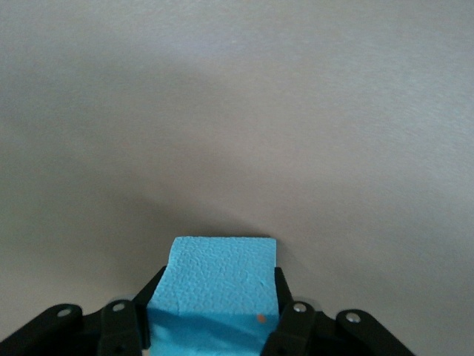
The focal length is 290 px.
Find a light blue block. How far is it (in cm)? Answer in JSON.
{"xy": [215, 288], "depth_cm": 12.2}
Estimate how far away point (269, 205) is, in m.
0.162
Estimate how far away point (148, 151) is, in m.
0.160
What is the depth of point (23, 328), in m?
0.099
